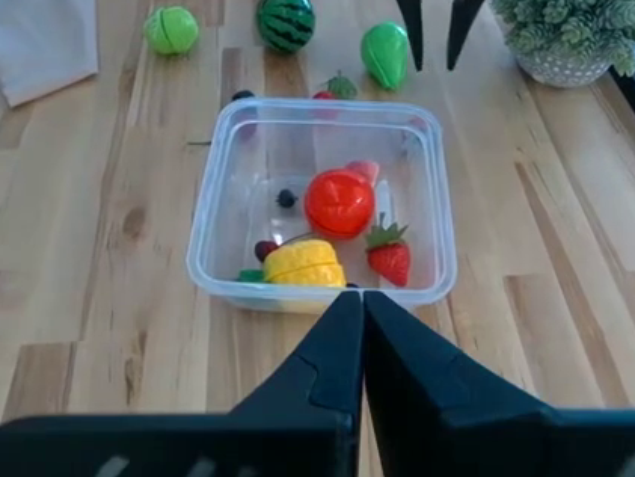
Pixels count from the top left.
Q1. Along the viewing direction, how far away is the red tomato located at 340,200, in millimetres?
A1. Approx. 366 millimetres

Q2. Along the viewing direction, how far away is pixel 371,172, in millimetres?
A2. Approx. 410 millimetres

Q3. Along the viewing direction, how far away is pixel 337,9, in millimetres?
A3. Approx. 564 millimetres

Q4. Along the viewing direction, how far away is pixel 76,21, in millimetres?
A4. Approx. 526 millimetres

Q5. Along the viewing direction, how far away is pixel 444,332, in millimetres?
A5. Approx. 351 millimetres

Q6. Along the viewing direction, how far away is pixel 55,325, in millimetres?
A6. Approx. 351 millimetres

